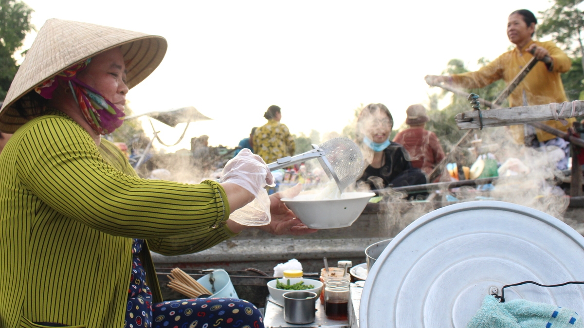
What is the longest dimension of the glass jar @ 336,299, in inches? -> It comes to about 3.9 in.
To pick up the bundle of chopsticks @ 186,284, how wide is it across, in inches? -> Around 2.2 in, I'd say.
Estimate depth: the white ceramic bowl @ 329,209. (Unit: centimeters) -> I'd estimate 106.1 cm.
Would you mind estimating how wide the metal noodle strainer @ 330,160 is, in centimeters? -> Best guess: 10.7 cm.
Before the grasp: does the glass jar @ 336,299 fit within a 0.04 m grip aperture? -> No.
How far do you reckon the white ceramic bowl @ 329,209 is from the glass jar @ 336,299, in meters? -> Looks like 0.301 m.
